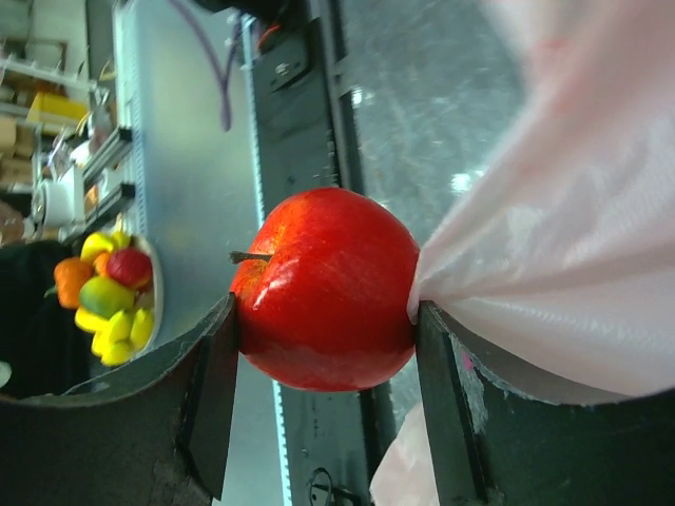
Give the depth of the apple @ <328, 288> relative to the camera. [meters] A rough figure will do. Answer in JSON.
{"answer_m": 0.12}

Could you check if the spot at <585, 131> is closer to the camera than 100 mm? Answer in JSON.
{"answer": false}

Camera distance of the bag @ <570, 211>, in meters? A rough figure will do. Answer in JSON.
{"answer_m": 0.21}

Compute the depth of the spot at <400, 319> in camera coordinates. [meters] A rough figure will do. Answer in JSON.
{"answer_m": 0.13}

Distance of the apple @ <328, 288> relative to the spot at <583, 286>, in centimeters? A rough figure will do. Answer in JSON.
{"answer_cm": 15}

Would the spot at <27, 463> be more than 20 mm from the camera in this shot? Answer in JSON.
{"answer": true}

